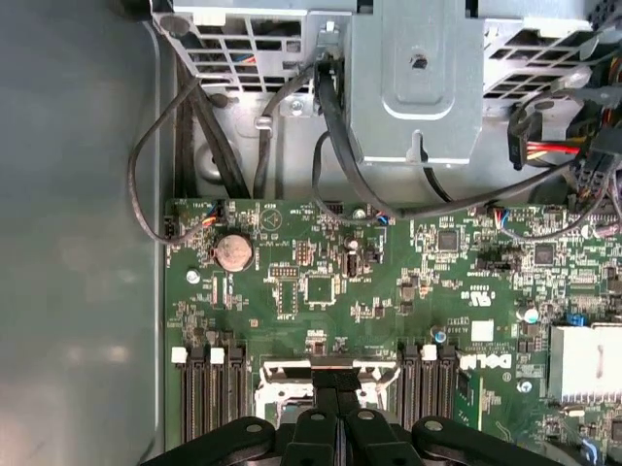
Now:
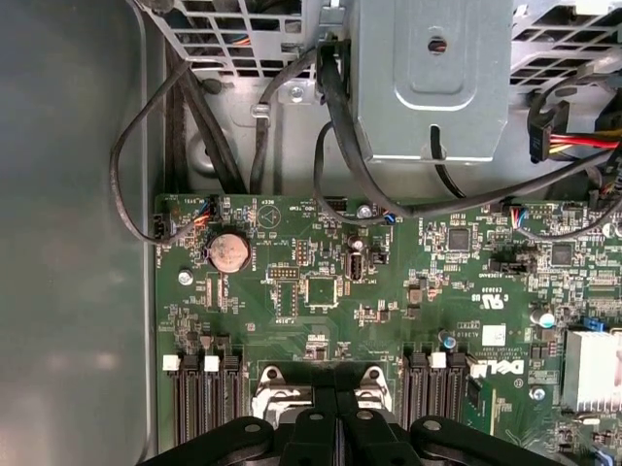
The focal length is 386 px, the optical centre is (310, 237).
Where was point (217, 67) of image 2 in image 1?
[224, 83]
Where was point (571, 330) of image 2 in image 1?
[555, 326]
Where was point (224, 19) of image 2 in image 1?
[232, 41]
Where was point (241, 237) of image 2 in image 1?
[245, 238]
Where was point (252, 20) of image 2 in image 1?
[257, 42]
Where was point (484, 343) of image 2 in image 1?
[473, 338]
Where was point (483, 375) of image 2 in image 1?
[472, 367]
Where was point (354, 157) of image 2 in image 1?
[348, 161]
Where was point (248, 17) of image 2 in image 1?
[254, 39]
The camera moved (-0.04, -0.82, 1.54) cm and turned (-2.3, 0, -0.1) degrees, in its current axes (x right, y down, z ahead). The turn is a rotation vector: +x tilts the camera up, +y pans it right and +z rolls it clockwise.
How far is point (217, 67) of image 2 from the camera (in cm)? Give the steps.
Same point in image 1: (224, 83)
Lens distortion: small
Without the rotation = (224, 83) rotated by (2.3, 0, 0.1) degrees = (223, 65)
Disparity in x = 223 − 217 = 6 px, too small to triangulate
Depth by eye ≈ 19.0 cm
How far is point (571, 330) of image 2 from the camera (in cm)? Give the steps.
Same point in image 1: (555, 326)
Lens distortion: small
Without the rotation = (555, 326) rotated by (2.3, 0, 0.1) degrees = (553, 310)
Disparity in y = 310 − 330 = -20 px
Pixels from centre = 310 − 237 = 73 px
Depth = (focal length × move down − pixels from centre × move ahead) / disparity = (386 × (-0.82) − 73 × 1.54) / (-20) = (-316.52 − 112.42) / (-20) = -428.94 / (-20) = 21.4 cm
